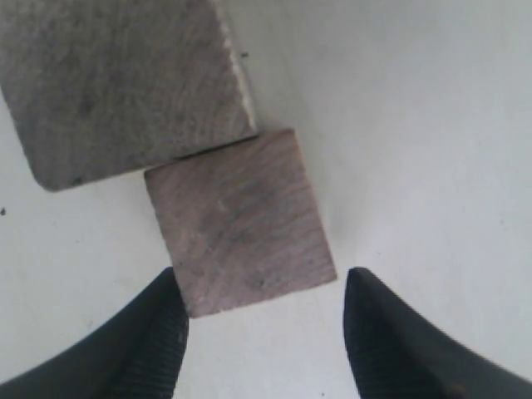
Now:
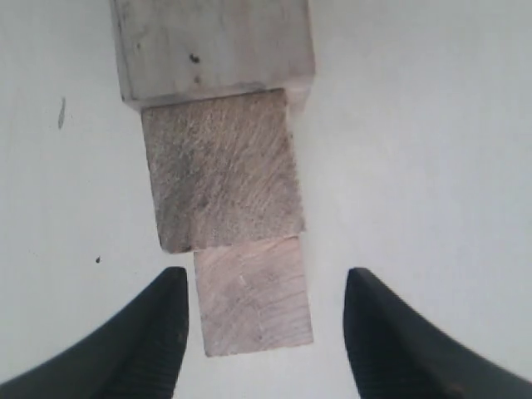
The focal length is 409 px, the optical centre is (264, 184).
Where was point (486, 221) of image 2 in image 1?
[510, 104]
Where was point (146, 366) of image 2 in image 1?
on the gripper
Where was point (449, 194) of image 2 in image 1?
[458, 73]
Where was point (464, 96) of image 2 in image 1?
out of view
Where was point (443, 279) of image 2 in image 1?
[454, 188]
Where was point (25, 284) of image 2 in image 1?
out of view
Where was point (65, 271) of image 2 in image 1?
out of view
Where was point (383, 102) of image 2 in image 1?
out of view
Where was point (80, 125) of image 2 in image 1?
out of view
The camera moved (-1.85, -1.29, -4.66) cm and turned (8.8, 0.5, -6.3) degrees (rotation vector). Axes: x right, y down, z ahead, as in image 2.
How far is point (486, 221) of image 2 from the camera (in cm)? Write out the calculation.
Match in image 1: (510, 104)
Lens distortion: small
Corrected for the turn = (510, 104) rotated by (-8.8, -0.5, 6.3) degrees = (506, 195)
Parallax in y = 195 - 221 = -26 px
Pixels from centre = 195 - 184 = 11 px
Depth = (focal length * move down - pixels from centre * move ahead) / parallax = (409 * (-1.29) - 11 * (-4.66)) / (-26) = (-527.61 - (-51.26)) / (-26) = -476.35 / (-26) = 18.3 cm
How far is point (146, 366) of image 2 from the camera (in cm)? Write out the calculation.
Match in image 1: it moves with the camera, so can't triangulate
Estimated depth ≈ 8.3 cm
